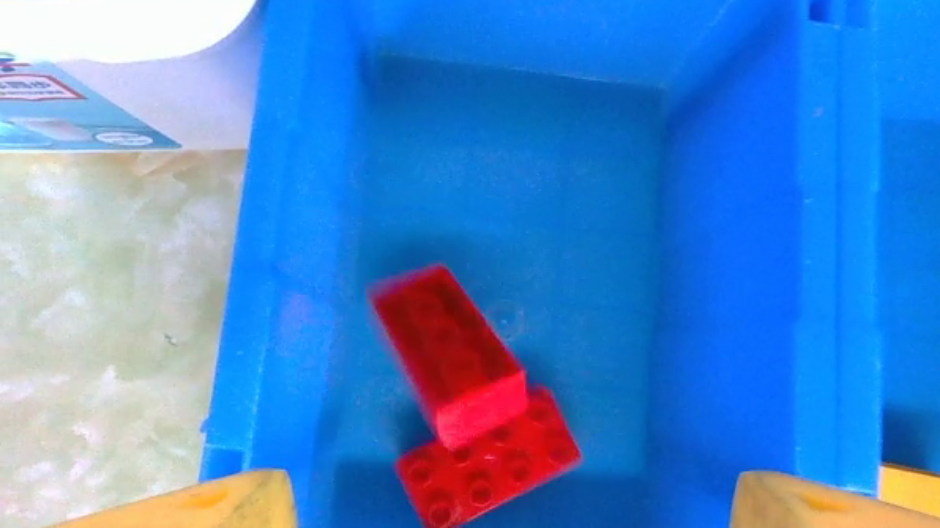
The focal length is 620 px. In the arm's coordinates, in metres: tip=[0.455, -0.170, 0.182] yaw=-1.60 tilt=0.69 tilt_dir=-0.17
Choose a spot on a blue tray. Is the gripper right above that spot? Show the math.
Blue tray: pixel (685, 131)
Going straight down, the gripper lands at: (474, 417)
Offset right in the image ≈ 0.084 m
Offset up in the image ≈ 0.111 m
Image right, in the arm's axes = (cos(yaw), sin(yaw)) = (cos(-1.60), sin(-1.60)) = (-0.029, -1.000)
Image up, in the arm's axes = (-sin(yaw), cos(yaw)) = (1.000, -0.029)
Move = offset right · image right + offset up · image up = 0.084 · (-0.029, -1.000) + 0.111 · (1.000, -0.029) = (0.109, -0.087) m
New position = tip + move = (0.455, -0.170) + (0.109, -0.087) = (0.564, -0.257) m
Distance to move = √(0.109² + (-0.087)²) = 0.139 m
Lined up (within 0.02 m)? 0.139 ≥ 0.02, so no
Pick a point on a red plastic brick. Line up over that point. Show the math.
Red plastic brick: pixel (453, 486)
Going straight down, the gripper lands at: (474, 417)
Offset right in the image ≈ -0.005 m
Offset up in the image ≈ -0.027 m
Image right, in the arm's axes = (cos(yaw), sin(yaw)) = (cos(-1.60), sin(-1.60)) = (-0.029, -1.000)
Image up, in the arm's axes = (-sin(yaw), cos(yaw)) = (1.000, -0.029)
Move = offset right · image right + offset up · image up = -0.005 · (-0.029, -1.000) + (-0.027) · (1.000, -0.029) = (-0.027, 0.006) m
New position = tip + move = (0.455, -0.170) + (-0.027, 0.006) = (0.428, -0.164) m
Distance to move = √((-0.027)² + 0.006²) = 0.028 m
Already lined up (within 0.02 m)? 0.028 ≥ 0.02, so no
